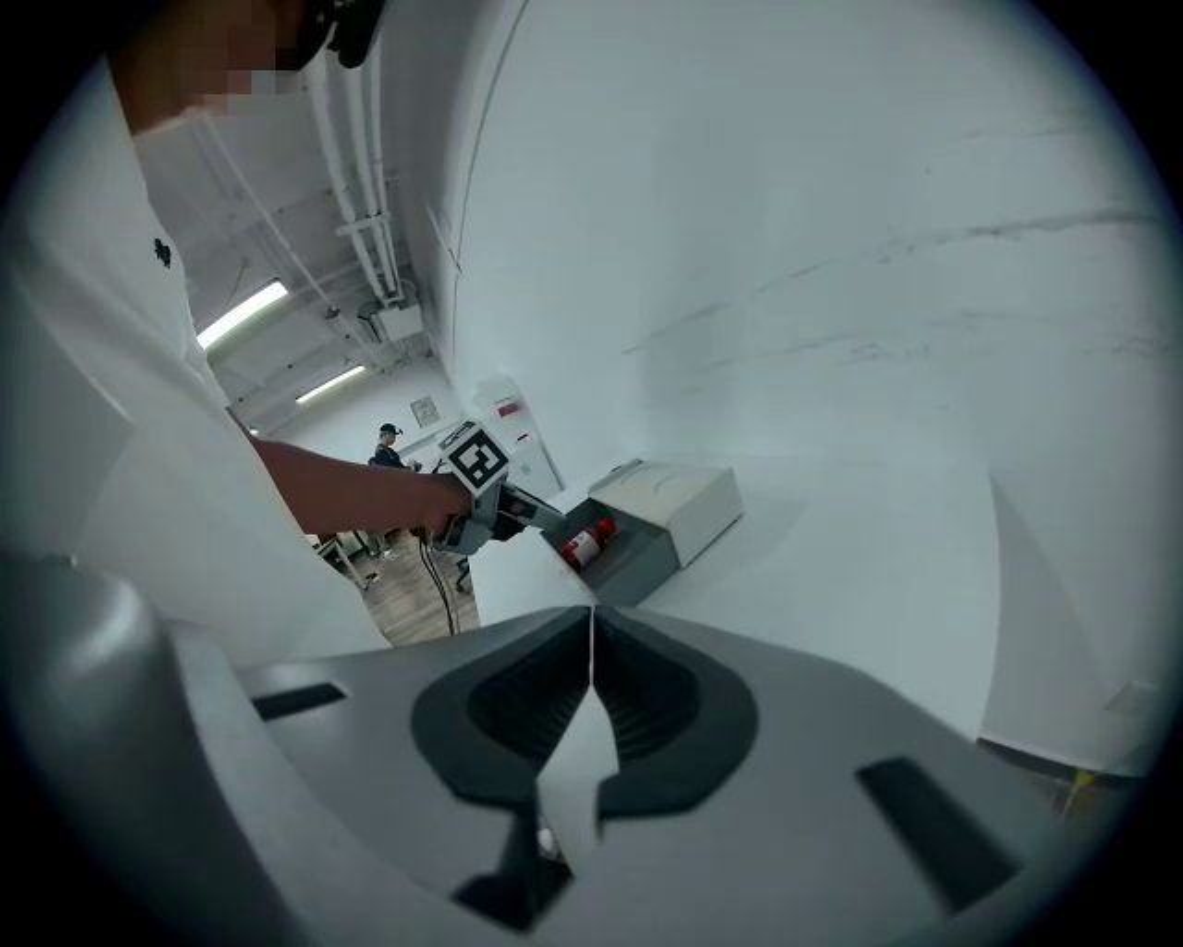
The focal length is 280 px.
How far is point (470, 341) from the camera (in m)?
1.946
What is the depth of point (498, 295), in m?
1.138
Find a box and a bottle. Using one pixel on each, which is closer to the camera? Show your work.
Box: at (671, 511), depth ≈ 31.7 cm
Bottle: at (588, 541), depth ≈ 40.2 cm
Compare the depths: 31.7 < 40.2
Closer to the camera: box
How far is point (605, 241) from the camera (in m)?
0.526
